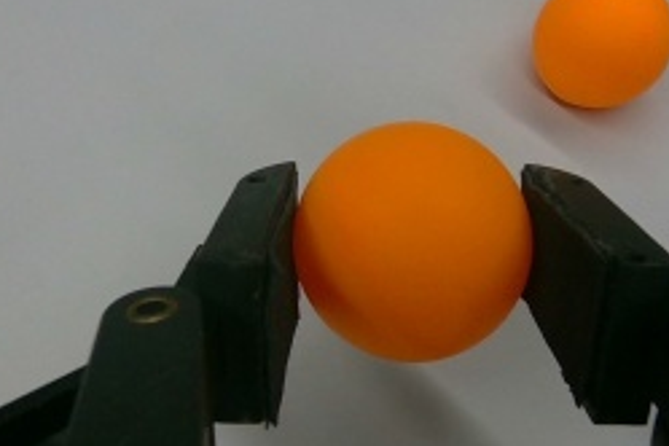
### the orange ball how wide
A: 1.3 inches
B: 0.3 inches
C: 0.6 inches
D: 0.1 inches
A

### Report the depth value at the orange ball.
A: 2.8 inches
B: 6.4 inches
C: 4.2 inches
A

